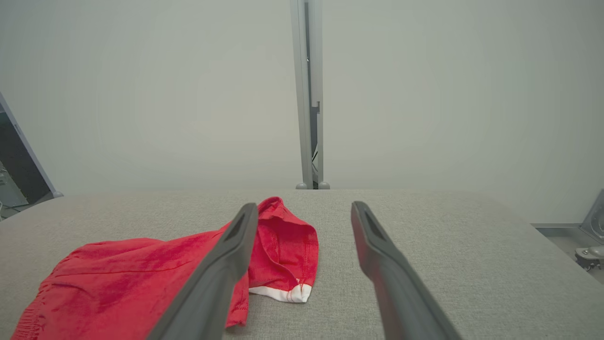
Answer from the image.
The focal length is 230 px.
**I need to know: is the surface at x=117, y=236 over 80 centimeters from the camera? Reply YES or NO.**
NO

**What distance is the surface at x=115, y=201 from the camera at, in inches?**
19.7 inches

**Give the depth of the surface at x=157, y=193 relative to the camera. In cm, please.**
52.3 centimeters

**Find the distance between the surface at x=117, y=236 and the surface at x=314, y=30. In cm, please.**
63.4 centimeters

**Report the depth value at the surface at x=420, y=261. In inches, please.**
11.6 inches

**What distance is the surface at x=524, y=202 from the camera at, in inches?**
29.8 inches

